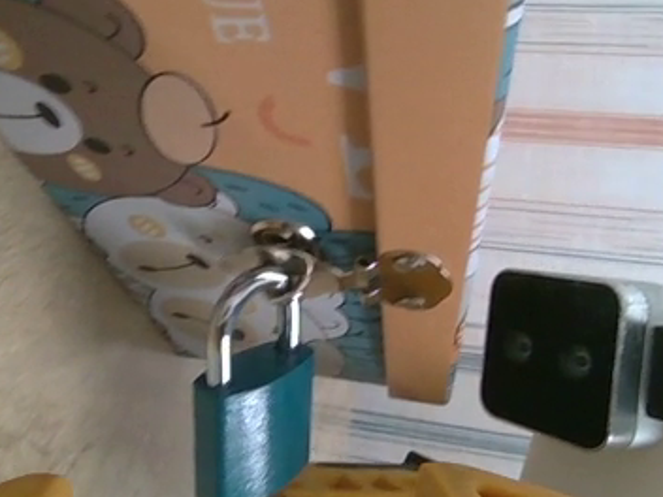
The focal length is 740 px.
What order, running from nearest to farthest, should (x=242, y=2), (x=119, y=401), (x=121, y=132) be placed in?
1. (x=242, y=2)
2. (x=121, y=132)
3. (x=119, y=401)

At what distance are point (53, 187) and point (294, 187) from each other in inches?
1.67

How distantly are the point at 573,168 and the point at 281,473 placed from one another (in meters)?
0.65

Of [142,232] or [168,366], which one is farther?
[168,366]

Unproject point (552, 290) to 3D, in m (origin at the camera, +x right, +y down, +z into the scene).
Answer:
(0.054, 0.010, 0.190)

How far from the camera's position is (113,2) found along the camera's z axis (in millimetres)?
83

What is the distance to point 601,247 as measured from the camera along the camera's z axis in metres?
0.71

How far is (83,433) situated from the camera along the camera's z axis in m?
0.15

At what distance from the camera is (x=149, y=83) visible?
3.75 inches

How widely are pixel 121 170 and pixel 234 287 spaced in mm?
27

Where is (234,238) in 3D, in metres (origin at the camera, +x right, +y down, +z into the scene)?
(-0.017, -0.002, 0.129)

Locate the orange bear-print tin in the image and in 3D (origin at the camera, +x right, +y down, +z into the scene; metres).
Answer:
[204,12], at (-0.015, -0.027, 0.084)

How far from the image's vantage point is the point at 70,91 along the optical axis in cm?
9.8

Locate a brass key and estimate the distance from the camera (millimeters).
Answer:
(409, 279), 129 millimeters

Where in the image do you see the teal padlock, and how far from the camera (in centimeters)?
[253,435], 12.1 centimeters

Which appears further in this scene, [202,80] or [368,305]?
[368,305]

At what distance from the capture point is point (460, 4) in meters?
0.08

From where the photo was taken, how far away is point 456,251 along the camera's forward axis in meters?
0.12

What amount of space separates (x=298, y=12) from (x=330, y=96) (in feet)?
0.05

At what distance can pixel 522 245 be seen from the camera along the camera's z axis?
2.357 feet
